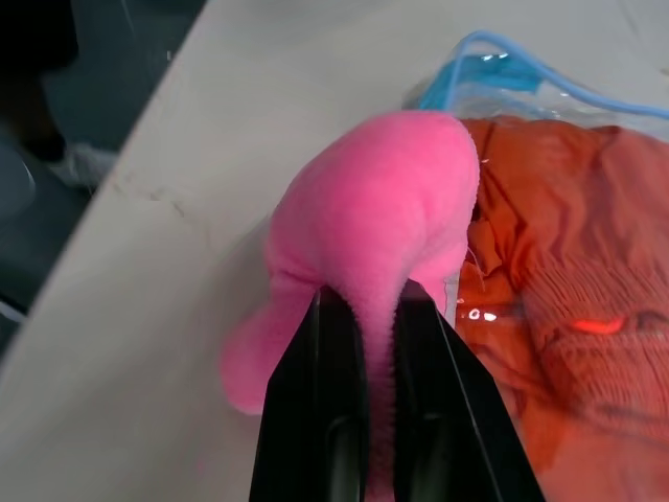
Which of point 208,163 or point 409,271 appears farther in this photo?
point 208,163

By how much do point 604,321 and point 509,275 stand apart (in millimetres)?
50

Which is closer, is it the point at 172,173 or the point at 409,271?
the point at 409,271

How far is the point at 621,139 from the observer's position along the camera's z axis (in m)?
0.261

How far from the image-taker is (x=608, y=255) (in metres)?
0.217

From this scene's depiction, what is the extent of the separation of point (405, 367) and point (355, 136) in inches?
2.02

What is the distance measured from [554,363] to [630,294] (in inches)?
2.54

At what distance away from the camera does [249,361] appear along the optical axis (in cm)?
11.1

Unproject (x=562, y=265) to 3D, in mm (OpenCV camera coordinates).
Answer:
(118, 7, 207)

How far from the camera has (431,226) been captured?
8.8cm

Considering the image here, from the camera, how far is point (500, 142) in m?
0.236

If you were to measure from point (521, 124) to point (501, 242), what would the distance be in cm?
9.0

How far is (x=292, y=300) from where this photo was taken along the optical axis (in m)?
0.103

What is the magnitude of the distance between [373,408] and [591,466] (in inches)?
6.34

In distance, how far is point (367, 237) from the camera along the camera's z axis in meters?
0.076

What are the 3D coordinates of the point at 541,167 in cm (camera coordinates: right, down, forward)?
(12.2, -4.8, 23.4)

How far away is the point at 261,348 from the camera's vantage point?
109 mm

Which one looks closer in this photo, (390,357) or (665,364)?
(390,357)

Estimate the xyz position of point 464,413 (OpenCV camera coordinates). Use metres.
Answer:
(0.020, 0.024, 0.061)

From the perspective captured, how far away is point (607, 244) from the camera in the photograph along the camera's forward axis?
0.221 metres

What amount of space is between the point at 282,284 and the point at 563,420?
0.498 feet
